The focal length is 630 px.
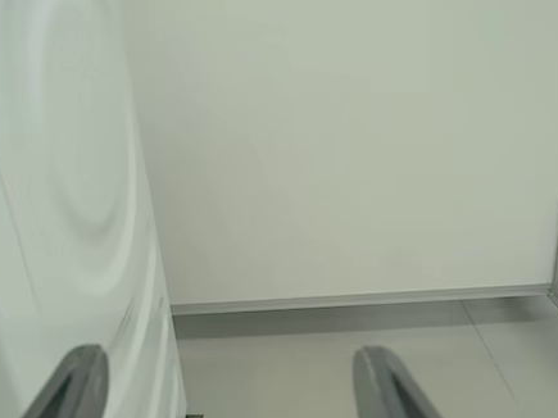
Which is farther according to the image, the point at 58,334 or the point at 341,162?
the point at 341,162

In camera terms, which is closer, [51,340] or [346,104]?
[51,340]

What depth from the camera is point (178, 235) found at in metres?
0.941

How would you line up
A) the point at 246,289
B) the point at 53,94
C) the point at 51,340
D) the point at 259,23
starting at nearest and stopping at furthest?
1. the point at 51,340
2. the point at 53,94
3. the point at 259,23
4. the point at 246,289

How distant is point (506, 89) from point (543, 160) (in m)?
0.117

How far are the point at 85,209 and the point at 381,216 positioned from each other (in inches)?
22.07

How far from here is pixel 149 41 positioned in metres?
0.860

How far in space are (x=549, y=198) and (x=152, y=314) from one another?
0.607m

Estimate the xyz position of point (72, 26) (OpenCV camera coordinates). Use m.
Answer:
(-0.160, -0.139, 0.507)

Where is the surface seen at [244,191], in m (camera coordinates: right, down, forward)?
(-0.053, -0.026, 0.929)

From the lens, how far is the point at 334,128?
912mm

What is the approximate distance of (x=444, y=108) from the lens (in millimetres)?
916

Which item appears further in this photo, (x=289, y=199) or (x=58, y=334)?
(x=289, y=199)

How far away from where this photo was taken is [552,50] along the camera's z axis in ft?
2.969

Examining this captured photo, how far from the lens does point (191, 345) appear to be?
106.4 centimetres

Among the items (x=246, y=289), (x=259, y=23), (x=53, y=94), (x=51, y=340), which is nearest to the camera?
(x=51, y=340)

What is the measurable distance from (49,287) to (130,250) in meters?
0.243

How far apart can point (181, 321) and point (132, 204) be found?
0.534 m

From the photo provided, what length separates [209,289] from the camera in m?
0.972

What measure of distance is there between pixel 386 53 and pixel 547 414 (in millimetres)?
518

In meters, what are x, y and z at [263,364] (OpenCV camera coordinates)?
(-0.025, 0.243, 0.989)

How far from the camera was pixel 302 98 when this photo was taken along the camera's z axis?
2.938ft

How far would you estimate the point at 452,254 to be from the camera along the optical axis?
38.77 inches
